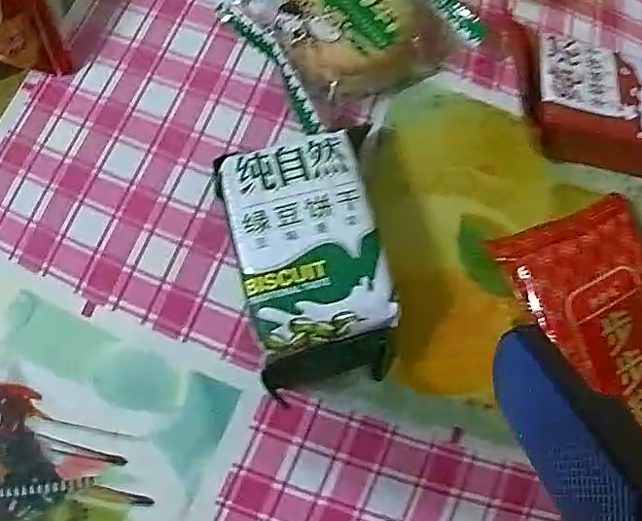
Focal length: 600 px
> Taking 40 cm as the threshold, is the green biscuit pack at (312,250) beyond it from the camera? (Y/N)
N.
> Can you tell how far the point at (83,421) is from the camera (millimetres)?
170 mm.
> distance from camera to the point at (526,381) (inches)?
4.0 in.
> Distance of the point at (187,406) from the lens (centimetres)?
17.5 cm.
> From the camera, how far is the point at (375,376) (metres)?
0.178 m.
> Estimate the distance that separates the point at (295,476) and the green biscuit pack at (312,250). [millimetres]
69 mm.
